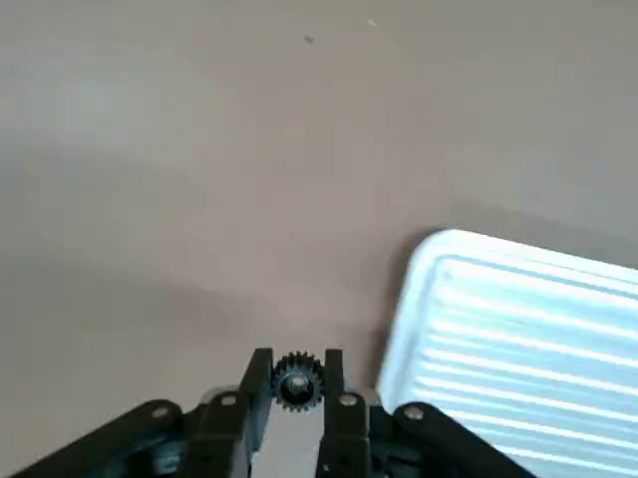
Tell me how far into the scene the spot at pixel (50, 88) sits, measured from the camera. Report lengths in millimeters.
Looks like 222 millimeters.
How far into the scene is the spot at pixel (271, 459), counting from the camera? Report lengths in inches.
10.4 inches, roughly.
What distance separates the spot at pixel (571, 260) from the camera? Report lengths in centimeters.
It's 24.7 centimeters away.
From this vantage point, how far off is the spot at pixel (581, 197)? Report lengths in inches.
It's about 9.9 inches away.
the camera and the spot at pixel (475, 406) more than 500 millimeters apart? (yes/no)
No
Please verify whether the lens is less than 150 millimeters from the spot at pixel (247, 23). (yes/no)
No
